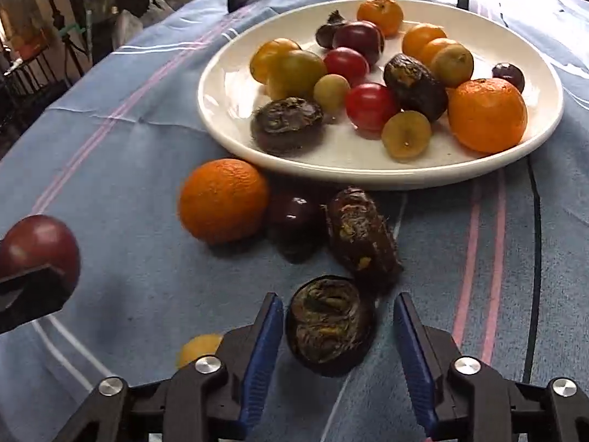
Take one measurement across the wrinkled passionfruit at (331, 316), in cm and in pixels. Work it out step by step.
Physical span ≈ 3.7 cm
Endpoints: (314, 371), (345, 277)
Apparent span = √((345 − 314)² + (371 − 277)²) = 99 px
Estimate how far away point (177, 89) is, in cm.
26.2
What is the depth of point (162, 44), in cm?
36.1
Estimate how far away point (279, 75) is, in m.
0.200
